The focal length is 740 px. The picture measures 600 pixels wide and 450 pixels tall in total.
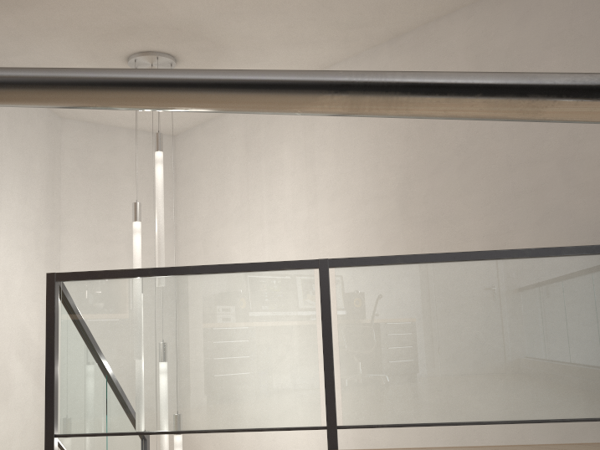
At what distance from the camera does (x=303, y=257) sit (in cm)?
600

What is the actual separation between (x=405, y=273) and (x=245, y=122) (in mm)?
3149

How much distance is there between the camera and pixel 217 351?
13.2 ft

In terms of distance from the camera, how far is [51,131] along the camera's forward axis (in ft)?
21.7

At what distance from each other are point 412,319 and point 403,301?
4.1 inches

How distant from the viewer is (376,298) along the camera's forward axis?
401cm

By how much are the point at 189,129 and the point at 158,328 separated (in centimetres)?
372

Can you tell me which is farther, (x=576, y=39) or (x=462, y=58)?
(x=462, y=58)

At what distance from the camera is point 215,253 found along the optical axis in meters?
6.96

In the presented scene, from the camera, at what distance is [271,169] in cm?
639

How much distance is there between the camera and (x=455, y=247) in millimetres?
4859

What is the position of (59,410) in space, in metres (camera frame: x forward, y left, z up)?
(4.16, 1.35, -1.04)

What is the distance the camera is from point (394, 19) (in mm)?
5067

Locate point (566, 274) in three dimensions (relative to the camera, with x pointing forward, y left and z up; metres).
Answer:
(3.95, -1.40, -0.26)

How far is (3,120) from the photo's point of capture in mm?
5706

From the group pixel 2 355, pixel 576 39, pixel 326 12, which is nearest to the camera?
pixel 576 39

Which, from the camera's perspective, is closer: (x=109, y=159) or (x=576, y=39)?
(x=576, y=39)

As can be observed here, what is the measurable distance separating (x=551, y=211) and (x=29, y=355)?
4138 mm

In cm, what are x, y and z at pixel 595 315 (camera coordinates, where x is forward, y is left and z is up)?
(391, -154, -47)

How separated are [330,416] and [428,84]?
3833 mm

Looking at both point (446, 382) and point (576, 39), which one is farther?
point (576, 39)

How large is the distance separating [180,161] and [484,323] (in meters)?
4.39

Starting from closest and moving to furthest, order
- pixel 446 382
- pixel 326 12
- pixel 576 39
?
1. pixel 446 382
2. pixel 576 39
3. pixel 326 12
